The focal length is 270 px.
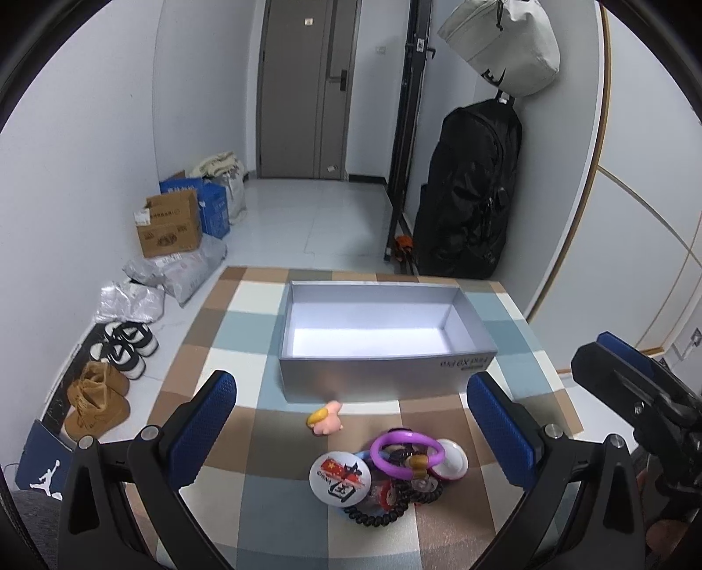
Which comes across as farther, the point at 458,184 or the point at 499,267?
the point at 499,267

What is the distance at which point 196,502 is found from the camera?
13.3 cm

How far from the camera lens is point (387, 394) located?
22.4cm

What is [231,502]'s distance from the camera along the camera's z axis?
0.465 ft

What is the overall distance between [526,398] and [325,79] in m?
2.539

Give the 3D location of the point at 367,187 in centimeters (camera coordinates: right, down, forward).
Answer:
(15.1, -98.3, 224.6)

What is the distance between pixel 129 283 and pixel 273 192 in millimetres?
1431

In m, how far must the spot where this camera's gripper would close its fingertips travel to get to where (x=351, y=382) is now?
0.082

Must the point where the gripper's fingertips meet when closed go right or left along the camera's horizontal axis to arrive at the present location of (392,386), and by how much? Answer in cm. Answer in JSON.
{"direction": "right", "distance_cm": 3.5}

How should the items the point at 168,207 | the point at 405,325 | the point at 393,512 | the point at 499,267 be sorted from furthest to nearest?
the point at 168,207 > the point at 499,267 > the point at 405,325 > the point at 393,512

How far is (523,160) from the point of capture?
1.404 feet

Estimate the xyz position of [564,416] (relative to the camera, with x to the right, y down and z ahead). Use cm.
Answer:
(23.6, 12.9, 20.7)

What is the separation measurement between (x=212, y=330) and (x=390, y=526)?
10.32 inches

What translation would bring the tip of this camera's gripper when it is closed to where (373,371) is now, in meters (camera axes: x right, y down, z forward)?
(0.018, 0.020, 0.070)

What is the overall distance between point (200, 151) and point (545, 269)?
1797mm

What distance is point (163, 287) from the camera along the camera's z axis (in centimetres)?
89.7

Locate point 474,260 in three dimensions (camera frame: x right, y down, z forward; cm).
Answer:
(25.8, -8.0, 51.7)

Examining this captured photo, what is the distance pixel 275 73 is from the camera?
5.504ft

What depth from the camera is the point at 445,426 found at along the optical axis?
21.1 cm

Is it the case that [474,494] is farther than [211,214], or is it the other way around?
[211,214]

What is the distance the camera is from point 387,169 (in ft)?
7.543

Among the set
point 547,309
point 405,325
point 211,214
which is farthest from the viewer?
point 211,214

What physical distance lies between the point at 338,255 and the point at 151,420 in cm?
114.8

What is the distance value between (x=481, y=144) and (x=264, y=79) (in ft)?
7.644

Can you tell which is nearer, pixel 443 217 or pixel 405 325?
pixel 405 325

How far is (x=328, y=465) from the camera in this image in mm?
159

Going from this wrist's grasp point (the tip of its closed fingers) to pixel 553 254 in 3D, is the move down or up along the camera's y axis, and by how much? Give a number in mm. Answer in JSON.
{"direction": "up", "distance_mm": 115}
